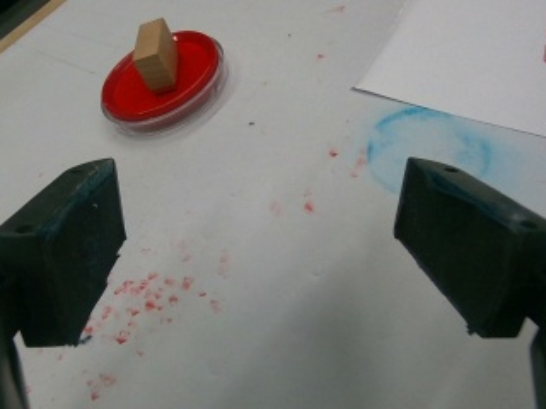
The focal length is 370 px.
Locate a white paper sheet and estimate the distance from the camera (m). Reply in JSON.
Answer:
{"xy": [493, 58], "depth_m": 0.175}

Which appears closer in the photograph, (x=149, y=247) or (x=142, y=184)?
(x=149, y=247)

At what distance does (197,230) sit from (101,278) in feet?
0.24

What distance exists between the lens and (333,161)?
16.6 centimetres

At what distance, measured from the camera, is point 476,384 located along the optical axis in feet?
0.36

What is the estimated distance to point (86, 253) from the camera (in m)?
0.08

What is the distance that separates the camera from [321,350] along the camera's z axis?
0.12 m

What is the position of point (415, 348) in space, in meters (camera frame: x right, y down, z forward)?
(0.043, 0.044, 0.117)

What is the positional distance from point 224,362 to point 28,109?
250 mm

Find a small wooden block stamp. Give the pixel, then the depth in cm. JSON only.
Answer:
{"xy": [157, 55], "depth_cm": 18.4}

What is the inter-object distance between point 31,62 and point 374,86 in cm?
29.7

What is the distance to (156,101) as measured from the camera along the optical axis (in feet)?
0.65

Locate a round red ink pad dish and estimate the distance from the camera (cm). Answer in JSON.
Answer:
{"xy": [195, 69], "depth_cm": 21.0}

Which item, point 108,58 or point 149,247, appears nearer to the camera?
point 149,247

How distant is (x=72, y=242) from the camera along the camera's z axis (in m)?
0.07

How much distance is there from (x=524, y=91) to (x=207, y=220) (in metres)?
0.14

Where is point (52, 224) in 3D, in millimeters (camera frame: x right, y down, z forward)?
(-43, 4, 68)

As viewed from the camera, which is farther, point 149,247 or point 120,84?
point 120,84

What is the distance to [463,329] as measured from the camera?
0.12 meters

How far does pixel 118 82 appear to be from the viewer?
22.4cm
